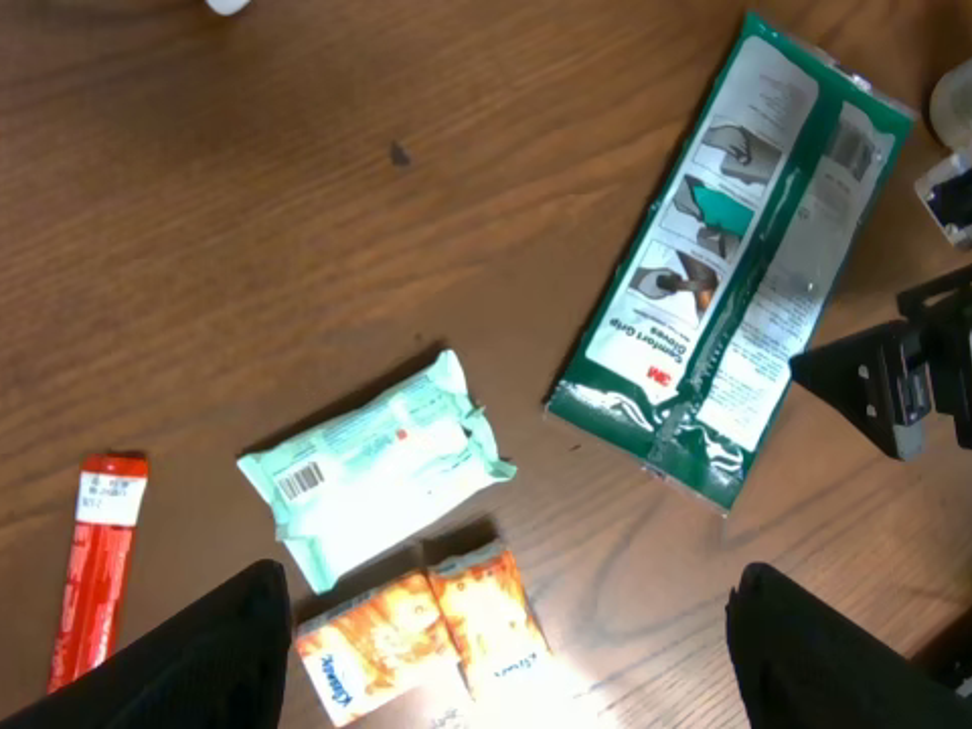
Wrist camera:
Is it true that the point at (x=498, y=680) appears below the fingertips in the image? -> yes
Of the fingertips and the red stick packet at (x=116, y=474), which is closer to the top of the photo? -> the red stick packet at (x=116, y=474)
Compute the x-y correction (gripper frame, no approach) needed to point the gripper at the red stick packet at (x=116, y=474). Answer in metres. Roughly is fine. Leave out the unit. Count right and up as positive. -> [-0.21, -0.13]
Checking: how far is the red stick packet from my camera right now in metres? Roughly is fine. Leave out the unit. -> 0.35
